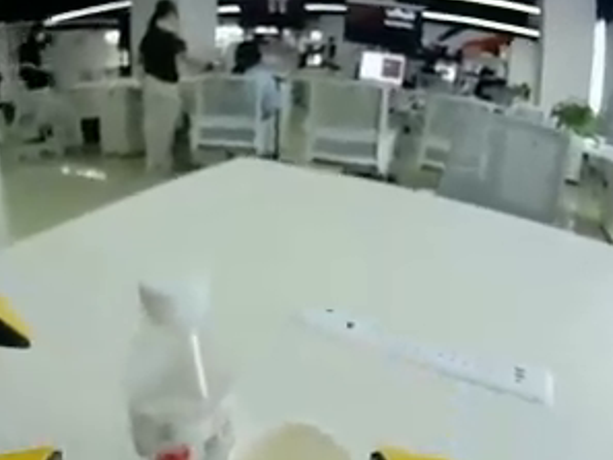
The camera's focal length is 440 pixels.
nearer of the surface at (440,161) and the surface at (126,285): surface at (126,285)
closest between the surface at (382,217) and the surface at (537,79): surface at (382,217)
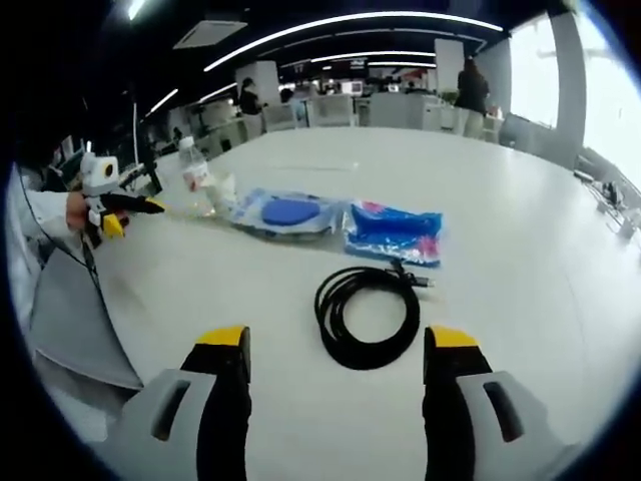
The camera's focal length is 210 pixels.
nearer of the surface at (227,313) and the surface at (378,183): surface at (227,313)
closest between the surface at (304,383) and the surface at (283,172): surface at (304,383)
